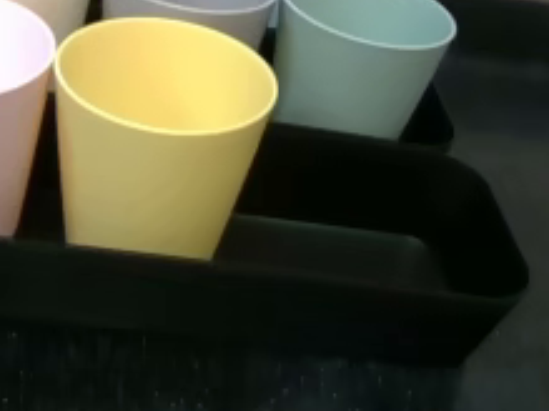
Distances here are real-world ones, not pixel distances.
The spot at pixel (x=352, y=231) lies at a distance from the spot at pixel (x=134, y=377) of about 12 cm.
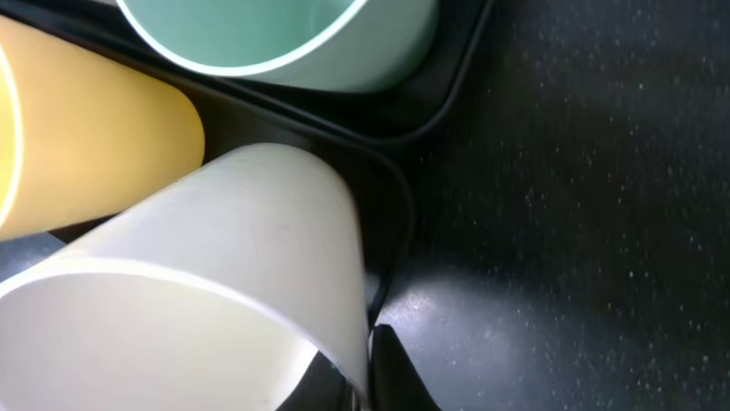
The spot at pixel (x=465, y=224) lies at a distance from the spot at pixel (x=487, y=204) of about 1 cm.
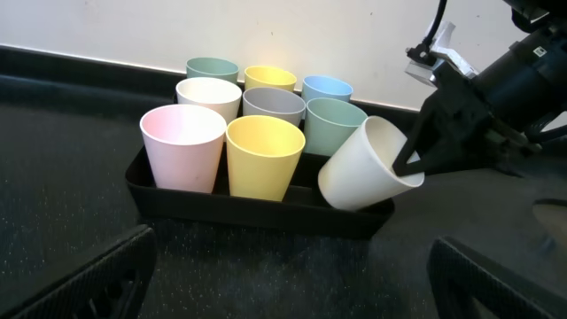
The spot at pixel (x=551, y=258) lies at a distance from the spot at pixel (x=465, y=19) of about 35 cm.
